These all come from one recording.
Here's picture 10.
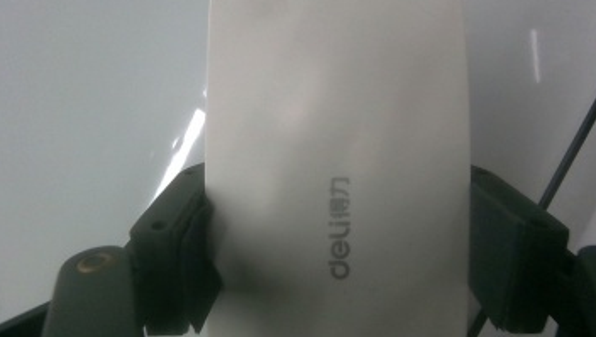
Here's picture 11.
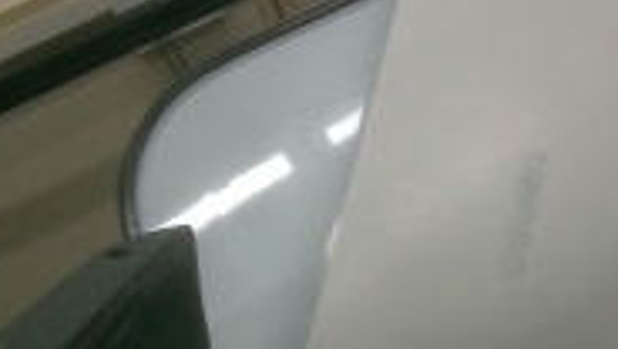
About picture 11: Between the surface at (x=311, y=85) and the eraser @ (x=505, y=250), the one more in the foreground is the eraser @ (x=505, y=250).
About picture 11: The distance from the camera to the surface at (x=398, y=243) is 14 centimetres.
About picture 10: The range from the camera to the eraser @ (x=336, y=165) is 8 centimetres.
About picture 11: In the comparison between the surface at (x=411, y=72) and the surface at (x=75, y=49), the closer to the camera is the surface at (x=411, y=72).
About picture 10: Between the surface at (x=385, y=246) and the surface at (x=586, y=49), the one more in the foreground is the surface at (x=385, y=246).
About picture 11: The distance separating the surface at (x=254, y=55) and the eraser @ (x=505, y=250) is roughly 7 centimetres.
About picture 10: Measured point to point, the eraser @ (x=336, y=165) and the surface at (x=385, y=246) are 2 centimetres apart.
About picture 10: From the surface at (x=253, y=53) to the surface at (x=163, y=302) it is 6 centimetres.
